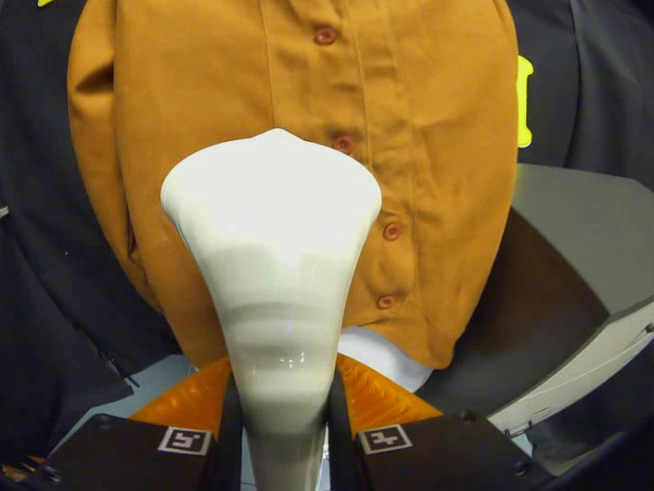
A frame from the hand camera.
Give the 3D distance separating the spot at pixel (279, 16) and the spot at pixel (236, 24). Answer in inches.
1.3 inches.

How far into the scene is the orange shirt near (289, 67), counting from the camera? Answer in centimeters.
18.1 centimeters.

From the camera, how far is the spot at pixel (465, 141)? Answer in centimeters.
21.8 centimeters.

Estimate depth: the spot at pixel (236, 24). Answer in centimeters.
15.8 centimeters.

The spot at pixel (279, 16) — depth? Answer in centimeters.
15.9 centimeters.

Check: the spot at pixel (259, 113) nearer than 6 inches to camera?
No.

